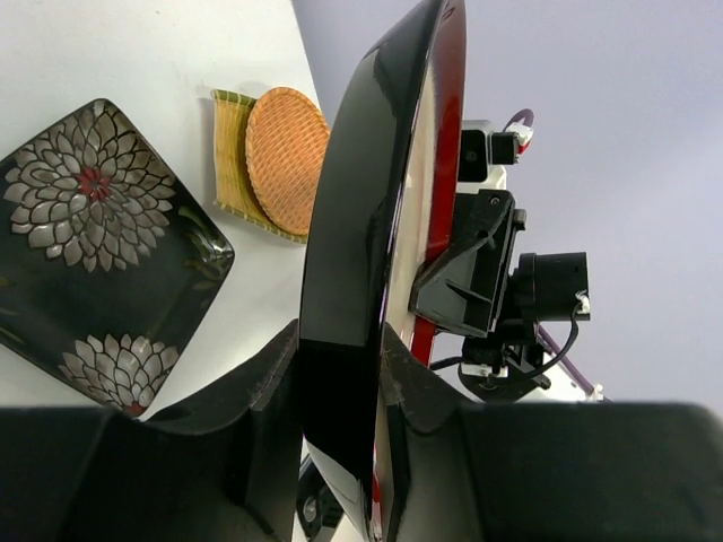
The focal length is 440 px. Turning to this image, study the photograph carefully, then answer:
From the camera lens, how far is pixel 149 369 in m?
0.36

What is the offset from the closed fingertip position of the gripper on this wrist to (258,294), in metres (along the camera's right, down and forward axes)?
(-0.110, 0.002, 0.367)

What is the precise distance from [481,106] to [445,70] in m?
0.50

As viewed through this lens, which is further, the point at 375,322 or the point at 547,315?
the point at 547,315

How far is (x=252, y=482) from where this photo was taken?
0.229 ft

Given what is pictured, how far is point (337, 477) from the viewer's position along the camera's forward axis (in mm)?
114

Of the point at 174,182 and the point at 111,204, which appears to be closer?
the point at 111,204

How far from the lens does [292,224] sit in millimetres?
537

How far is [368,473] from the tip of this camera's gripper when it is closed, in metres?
0.06

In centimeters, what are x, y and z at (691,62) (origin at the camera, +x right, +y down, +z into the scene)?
(40.6, -26.1, 52.9)

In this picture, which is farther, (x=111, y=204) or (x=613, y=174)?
(x=613, y=174)

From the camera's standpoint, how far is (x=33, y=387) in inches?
11.91

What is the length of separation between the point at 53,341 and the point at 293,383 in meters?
0.28

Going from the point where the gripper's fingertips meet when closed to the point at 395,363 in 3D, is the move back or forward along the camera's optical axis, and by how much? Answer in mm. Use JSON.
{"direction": "back", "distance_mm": 48}

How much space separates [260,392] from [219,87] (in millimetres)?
490

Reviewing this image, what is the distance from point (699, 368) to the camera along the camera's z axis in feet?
2.14

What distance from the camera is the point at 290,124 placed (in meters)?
0.54

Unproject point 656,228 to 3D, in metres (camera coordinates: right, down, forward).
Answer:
(0.419, -0.069, 0.610)

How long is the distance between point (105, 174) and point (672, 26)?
0.65m

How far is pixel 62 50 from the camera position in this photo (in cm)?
34.2

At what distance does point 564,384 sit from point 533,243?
1.075ft

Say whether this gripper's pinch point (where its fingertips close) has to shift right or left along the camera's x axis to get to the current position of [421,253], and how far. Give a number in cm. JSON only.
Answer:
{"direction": "right", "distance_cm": 4.3}

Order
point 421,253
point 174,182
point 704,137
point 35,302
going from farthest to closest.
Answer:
point 704,137 → point 174,182 → point 35,302 → point 421,253

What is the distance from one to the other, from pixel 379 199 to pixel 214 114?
17.49 inches

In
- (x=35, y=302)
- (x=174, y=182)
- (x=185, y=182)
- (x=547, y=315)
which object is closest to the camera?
(x=35, y=302)

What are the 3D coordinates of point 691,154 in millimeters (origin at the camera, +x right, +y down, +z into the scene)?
(432, -160, 562)

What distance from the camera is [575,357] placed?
72.9 centimetres
